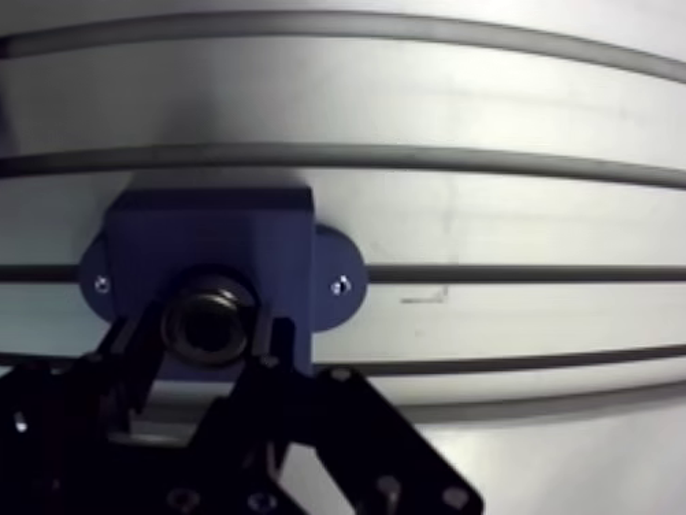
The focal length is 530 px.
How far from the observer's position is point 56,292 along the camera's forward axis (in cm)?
20.9

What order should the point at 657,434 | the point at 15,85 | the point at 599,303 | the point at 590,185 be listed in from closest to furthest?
the point at 15,85
the point at 590,185
the point at 599,303
the point at 657,434

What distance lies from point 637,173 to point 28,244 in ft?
0.901

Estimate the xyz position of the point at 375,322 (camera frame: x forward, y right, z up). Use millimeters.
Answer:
(229, 14, -28)

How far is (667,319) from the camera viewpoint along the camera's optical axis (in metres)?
0.247

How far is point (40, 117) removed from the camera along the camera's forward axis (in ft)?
0.575

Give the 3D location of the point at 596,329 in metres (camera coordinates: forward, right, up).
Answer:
(0.244, 0.130, -0.035)

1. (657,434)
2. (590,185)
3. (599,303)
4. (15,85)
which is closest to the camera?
(15,85)

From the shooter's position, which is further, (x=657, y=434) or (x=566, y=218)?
(x=657, y=434)

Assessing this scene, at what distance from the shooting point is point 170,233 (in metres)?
0.176

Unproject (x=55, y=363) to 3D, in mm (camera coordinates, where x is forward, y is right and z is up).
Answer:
(227, -141, -52)

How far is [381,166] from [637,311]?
0.517ft

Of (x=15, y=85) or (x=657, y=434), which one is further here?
(x=657, y=434)

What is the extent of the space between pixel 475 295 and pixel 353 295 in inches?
2.25

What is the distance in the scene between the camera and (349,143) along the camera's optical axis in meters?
0.193

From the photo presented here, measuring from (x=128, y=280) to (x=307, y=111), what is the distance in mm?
90

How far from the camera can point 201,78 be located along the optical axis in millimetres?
177

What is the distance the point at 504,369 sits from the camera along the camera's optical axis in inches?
9.89

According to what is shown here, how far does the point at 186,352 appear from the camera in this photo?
0.564 ft

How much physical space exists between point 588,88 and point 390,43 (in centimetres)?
8.4

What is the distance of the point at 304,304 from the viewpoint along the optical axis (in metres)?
0.192

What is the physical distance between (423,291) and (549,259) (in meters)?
0.060

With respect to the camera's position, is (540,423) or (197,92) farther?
(540,423)
